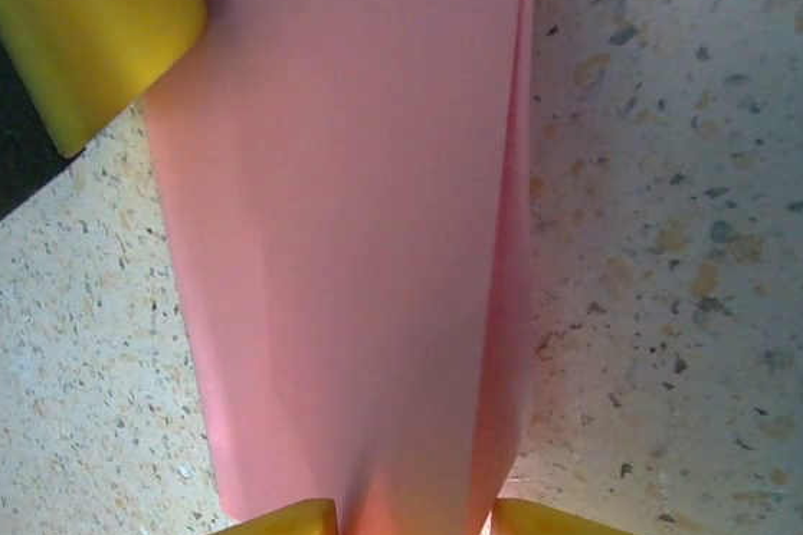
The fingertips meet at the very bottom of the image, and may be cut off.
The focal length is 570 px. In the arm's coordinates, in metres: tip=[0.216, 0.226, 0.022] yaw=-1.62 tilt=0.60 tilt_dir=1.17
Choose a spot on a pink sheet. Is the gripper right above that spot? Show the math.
Pink sheet: at (340, 174)
Spot straight below the gripper: (442, 498)
Error right in the picture ≈ -0.021 m
Error up in the picture ≈ 0.056 m
Picture right, in the arm's axes = (cos(yaw), sin(yaw)) = (cos(-1.62), sin(-1.62)) = (-0.049, -0.999)
Picture up, in the arm's axes = (-sin(yaw), cos(yaw)) = (0.999, -0.049)
Move = error right * picture right + error up * picture up = -0.021 * (-0.049, -0.999) + 0.056 * (0.999, -0.049) = (0.057, 0.018) m
Goal = tip + move = (0.216, 0.226) + (0.057, 0.018) = (0.273, 0.244) m
Distance to move = sqrt(0.057^2 + 0.018^2) = 0.060 m
Lined up (within 0.02 m)? 0.060 >= 0.02, so no
